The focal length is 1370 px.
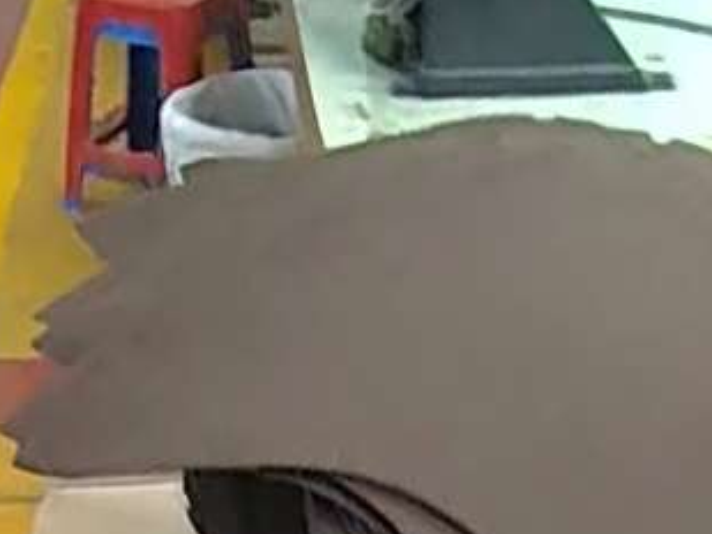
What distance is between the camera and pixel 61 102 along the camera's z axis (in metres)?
2.51

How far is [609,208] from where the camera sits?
0.52 metres

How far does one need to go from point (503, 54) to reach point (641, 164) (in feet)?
2.46

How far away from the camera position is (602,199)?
52.9cm

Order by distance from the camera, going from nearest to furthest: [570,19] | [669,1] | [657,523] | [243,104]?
[657,523] < [570,19] < [669,1] < [243,104]

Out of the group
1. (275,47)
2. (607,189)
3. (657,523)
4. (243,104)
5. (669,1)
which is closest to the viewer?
(657,523)

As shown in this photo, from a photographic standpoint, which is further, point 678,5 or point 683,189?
point 678,5

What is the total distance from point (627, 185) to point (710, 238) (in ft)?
0.17

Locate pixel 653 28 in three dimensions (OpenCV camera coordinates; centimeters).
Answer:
(29.8, -24.0, 138.9)

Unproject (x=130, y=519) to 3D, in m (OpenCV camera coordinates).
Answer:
(-0.108, 0.121, 0.657)

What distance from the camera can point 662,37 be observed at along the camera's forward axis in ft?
4.58

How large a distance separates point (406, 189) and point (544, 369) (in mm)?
125

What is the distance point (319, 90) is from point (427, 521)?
0.90m

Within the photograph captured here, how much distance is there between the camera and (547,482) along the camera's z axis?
1.432ft

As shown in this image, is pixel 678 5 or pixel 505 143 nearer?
pixel 505 143

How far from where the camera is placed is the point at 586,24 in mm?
1261

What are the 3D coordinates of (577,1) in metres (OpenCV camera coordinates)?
(0.201, -0.243, 1.254)

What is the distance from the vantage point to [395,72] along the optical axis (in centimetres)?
131.0

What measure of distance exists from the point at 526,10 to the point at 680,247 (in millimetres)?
813

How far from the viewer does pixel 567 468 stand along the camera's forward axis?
436mm

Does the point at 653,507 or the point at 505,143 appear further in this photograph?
the point at 505,143

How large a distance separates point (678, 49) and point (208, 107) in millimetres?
923

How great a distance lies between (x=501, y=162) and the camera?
1.862 ft
